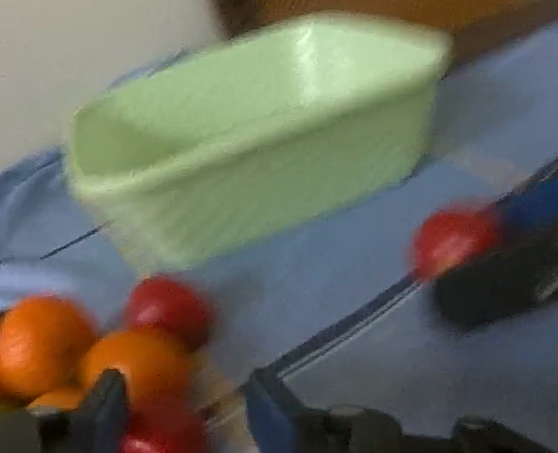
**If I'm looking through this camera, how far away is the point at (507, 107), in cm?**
approximately 31.7 cm

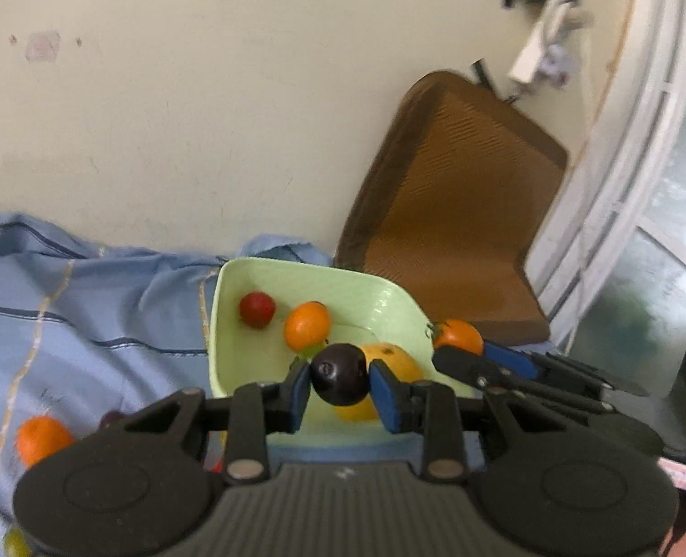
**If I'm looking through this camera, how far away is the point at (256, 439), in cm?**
approximately 6.9 cm

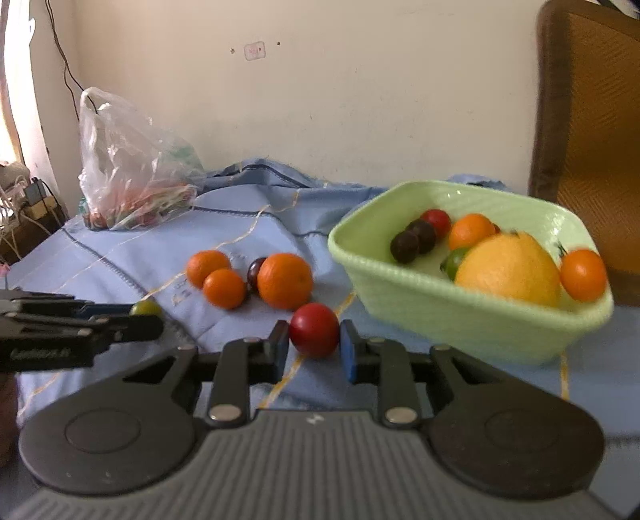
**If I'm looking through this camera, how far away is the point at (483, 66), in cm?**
approximately 22.9 cm

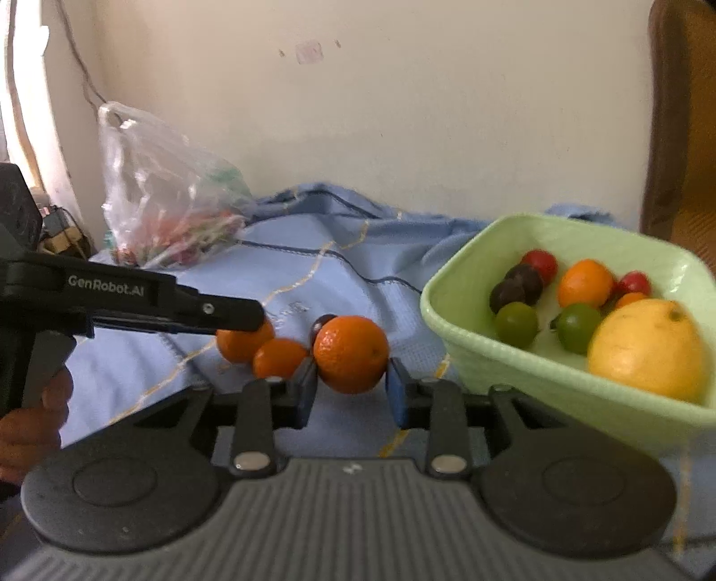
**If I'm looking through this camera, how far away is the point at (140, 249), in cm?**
approximately 38.9 cm

